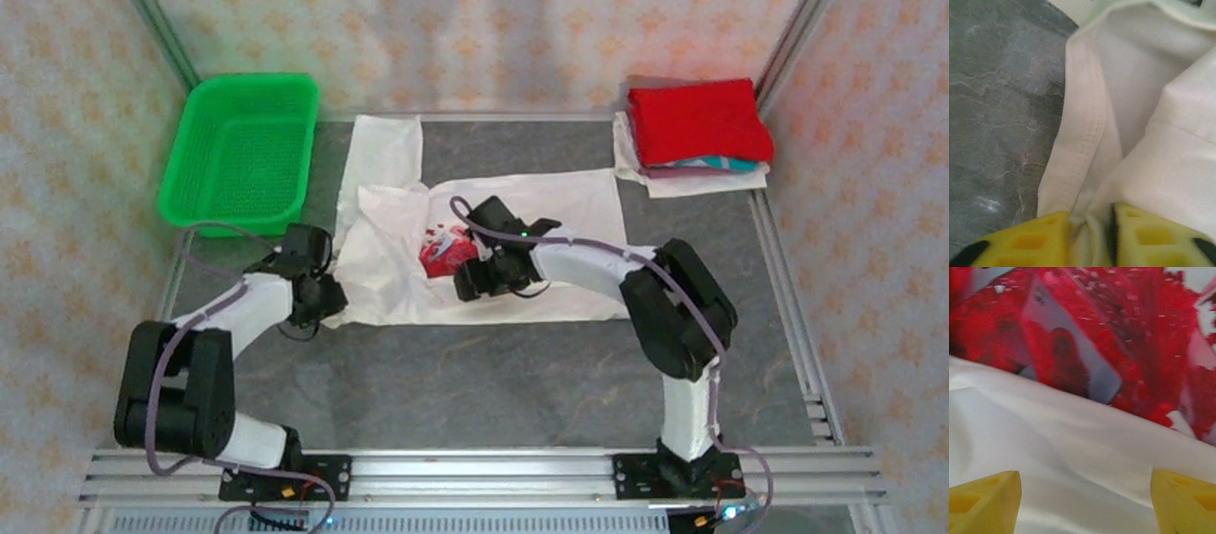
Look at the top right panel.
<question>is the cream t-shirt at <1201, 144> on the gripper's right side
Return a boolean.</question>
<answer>True</answer>
